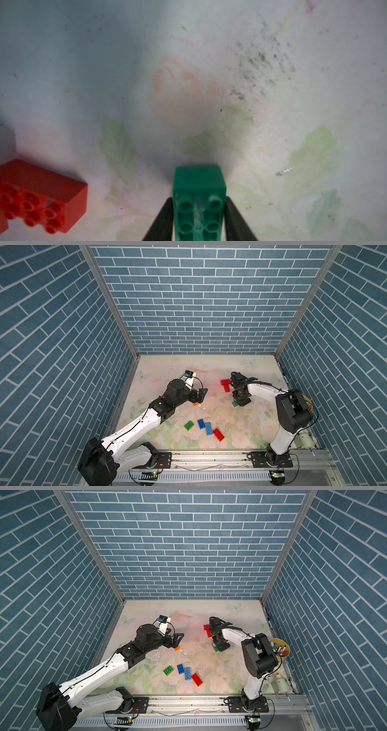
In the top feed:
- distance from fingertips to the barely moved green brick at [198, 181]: 22 millimetres
